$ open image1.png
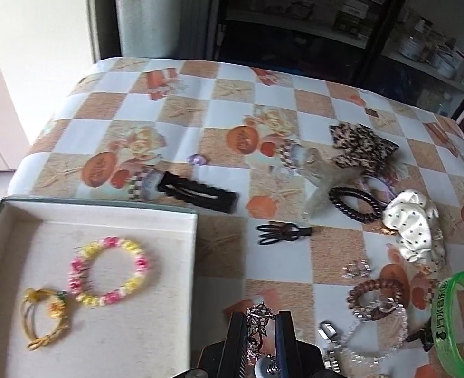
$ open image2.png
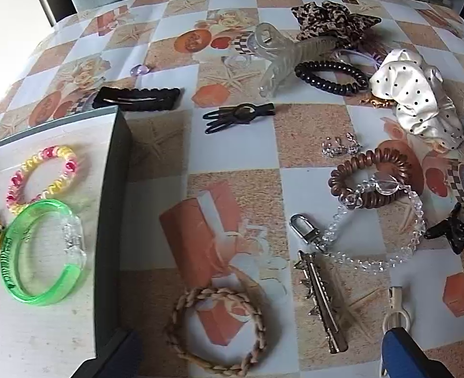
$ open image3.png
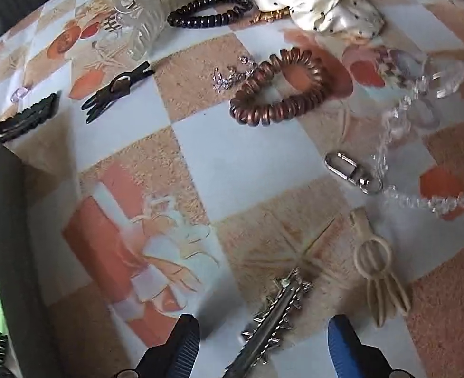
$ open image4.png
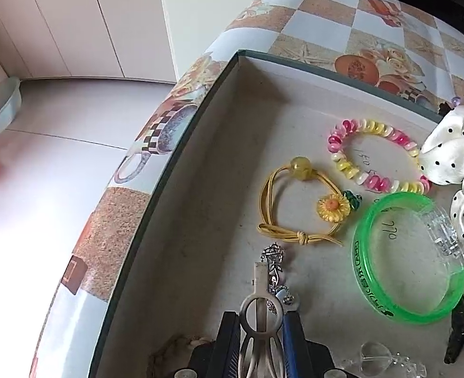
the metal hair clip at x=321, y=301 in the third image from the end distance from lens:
5.9 inches.
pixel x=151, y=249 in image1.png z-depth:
10.1 inches.
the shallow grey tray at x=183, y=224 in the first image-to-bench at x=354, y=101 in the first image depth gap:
8.0 inches.
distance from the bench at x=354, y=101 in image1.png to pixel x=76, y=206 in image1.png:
17.8 inches.
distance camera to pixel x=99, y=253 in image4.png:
6.2 inches.
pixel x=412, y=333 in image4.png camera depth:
4.8 inches.
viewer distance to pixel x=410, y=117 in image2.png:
7.7 inches.
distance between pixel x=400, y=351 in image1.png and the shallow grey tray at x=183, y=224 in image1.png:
9.5 inches.
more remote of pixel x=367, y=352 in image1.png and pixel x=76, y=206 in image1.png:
Pixel x=76, y=206 in image1.png.
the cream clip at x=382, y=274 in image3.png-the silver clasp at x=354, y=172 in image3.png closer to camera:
The cream clip.
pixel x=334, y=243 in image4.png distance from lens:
5.8 inches.
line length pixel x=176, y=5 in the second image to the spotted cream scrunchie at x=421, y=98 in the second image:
13.7 inches.
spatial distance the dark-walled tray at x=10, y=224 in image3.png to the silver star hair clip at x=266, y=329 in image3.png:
6.1 inches.
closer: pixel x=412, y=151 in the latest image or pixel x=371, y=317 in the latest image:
Pixel x=371, y=317 in the latest image.
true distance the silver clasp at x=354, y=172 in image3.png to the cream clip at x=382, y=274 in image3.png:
2.1 inches.
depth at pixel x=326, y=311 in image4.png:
5.2 inches.
